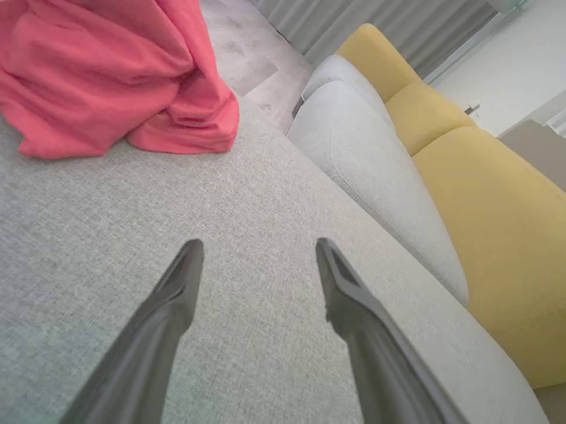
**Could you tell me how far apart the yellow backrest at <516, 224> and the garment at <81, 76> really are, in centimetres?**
I get 107.6 centimetres.

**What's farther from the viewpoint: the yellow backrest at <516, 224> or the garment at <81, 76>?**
The yellow backrest, I'd say.

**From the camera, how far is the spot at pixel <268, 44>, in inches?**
Somewhere near 96.0 inches.

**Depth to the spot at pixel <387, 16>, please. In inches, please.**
I'd say 121.0 inches.

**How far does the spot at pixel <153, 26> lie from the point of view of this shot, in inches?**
6.0 inches from the camera.

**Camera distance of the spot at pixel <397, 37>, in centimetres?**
It's about 316.3 centimetres away.

